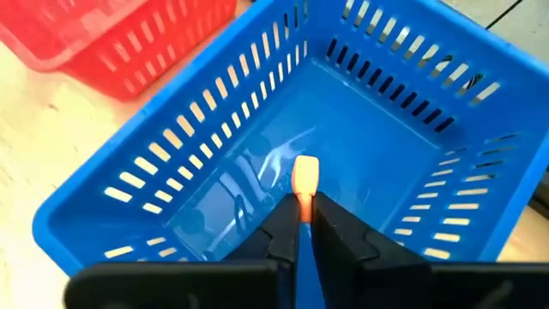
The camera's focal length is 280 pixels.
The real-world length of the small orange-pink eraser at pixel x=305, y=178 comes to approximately 2.5cm.
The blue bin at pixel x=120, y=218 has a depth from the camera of 10.8cm.
